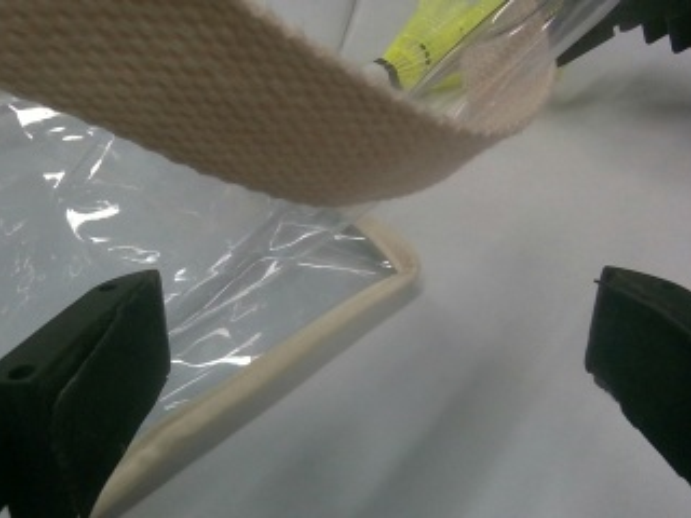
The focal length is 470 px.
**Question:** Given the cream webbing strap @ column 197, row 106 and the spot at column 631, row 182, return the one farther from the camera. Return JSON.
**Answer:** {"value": "spot at column 631, row 182"}

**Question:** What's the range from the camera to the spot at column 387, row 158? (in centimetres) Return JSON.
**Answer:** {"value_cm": 6.6}

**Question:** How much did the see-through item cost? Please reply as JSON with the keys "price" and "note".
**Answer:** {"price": null, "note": "The photo doesn't show what it cost, so I can't tell."}

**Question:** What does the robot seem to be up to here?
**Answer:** Probably reaching for a bag or its strap.

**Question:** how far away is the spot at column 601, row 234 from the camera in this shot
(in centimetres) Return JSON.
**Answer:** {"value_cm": 22.7}

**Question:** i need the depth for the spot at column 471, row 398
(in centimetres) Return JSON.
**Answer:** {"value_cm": 16.1}

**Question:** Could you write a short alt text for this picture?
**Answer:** A woven beige strap loops over a clear plastic bag with pale trim on a white surface, between two dark gripper fingers.

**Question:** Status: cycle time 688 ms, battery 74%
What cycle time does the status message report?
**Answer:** 688 ms

